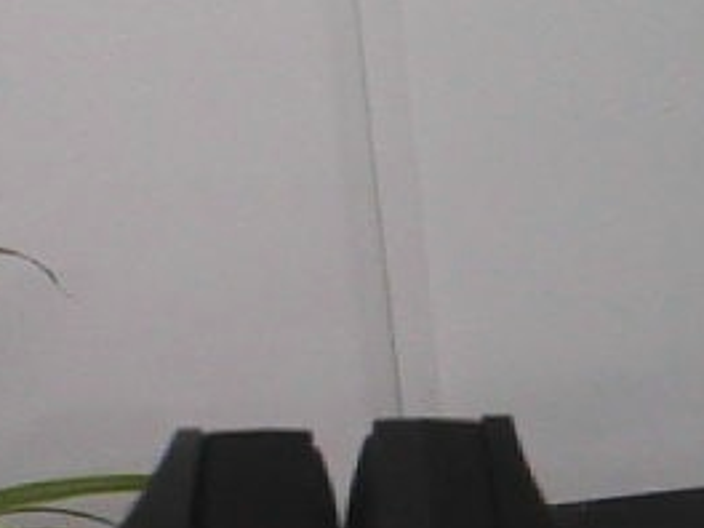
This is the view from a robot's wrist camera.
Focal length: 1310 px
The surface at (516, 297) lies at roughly eighty-six centimetres from the camera.
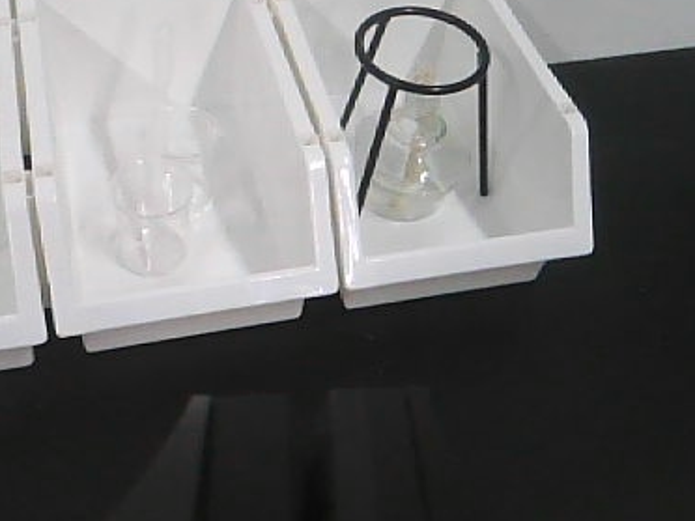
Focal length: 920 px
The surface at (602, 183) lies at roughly sixty-seven centimetres from the camera.
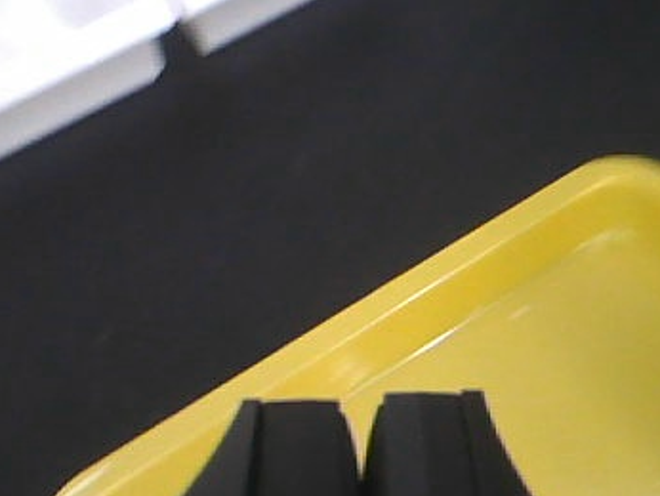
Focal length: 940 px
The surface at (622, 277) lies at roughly forty-five centimetres from the camera.
